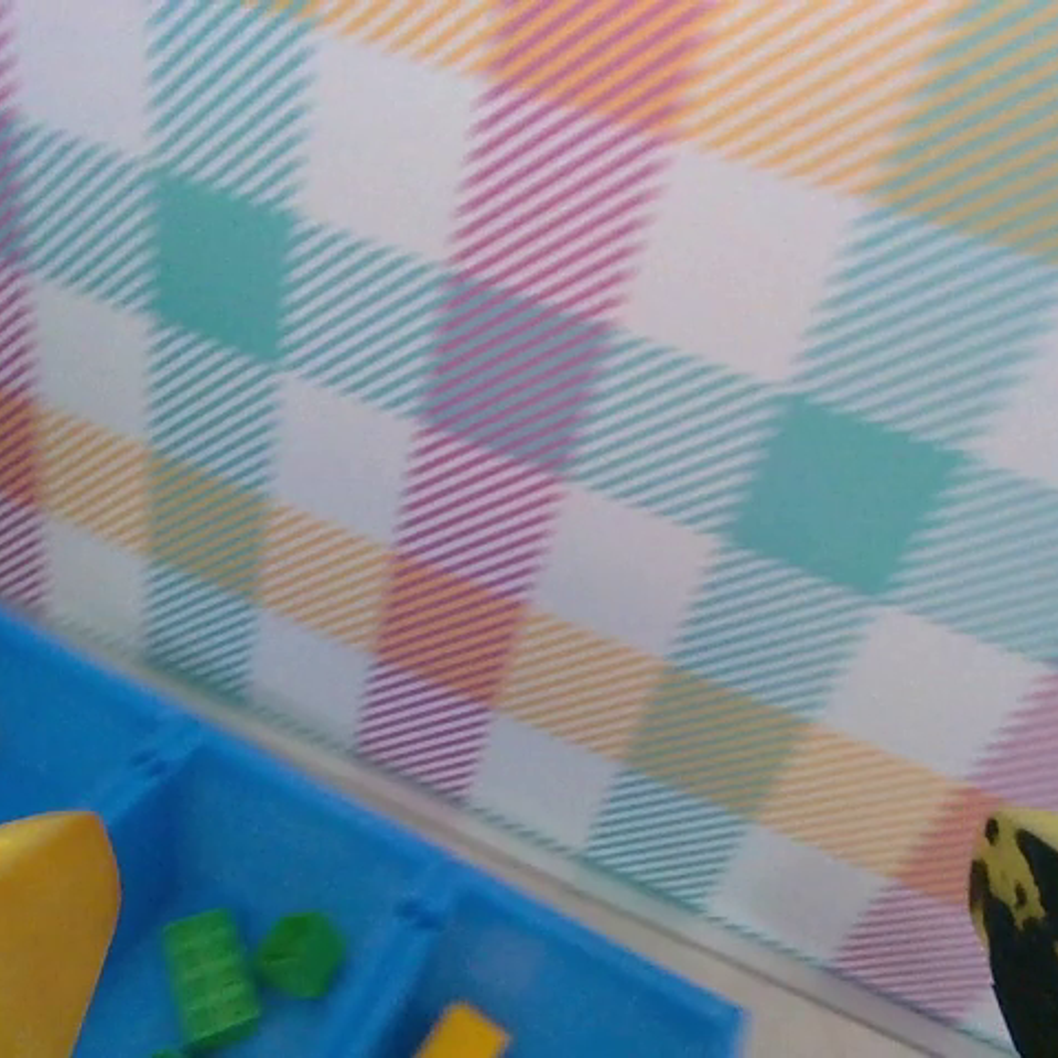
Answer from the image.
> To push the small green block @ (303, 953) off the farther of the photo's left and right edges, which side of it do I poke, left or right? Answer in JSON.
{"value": "left"}
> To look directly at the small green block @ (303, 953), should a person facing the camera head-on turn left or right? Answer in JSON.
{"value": "right"}
